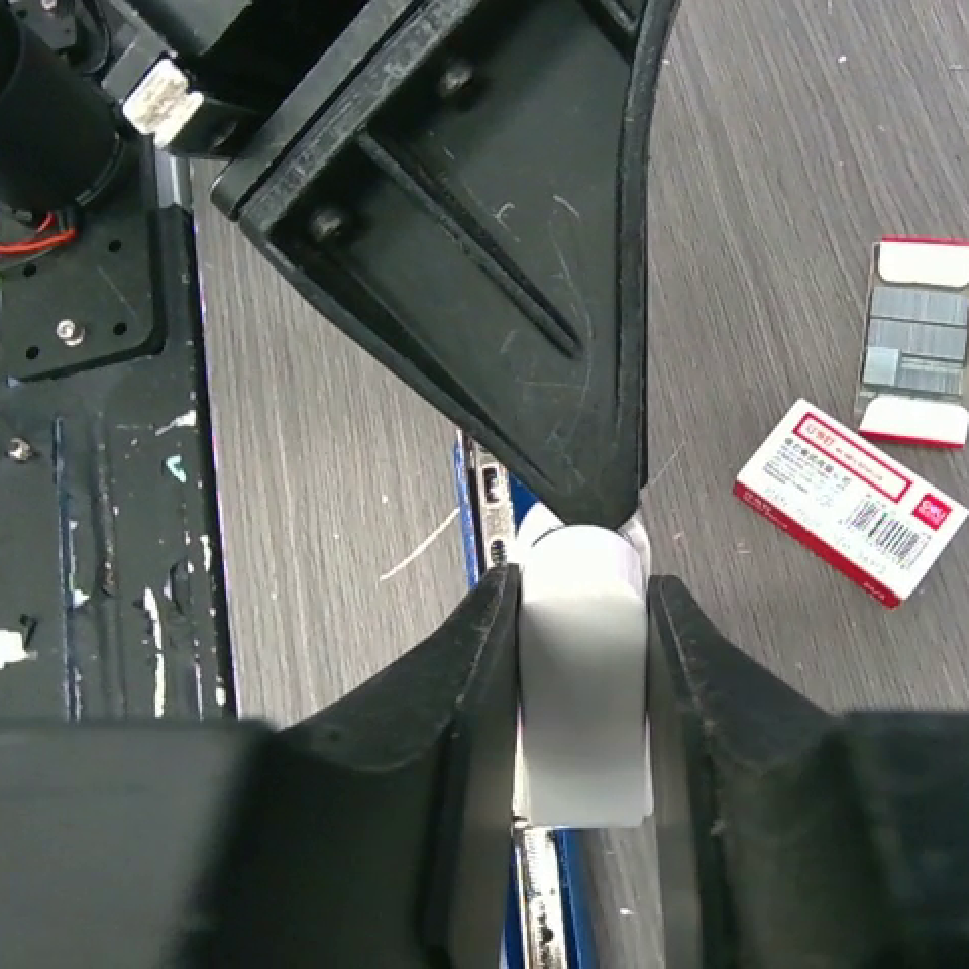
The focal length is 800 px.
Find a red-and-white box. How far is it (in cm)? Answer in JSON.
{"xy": [875, 519], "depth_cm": 26.1}
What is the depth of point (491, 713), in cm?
10.4
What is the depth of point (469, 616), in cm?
11.7
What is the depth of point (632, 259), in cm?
12.9
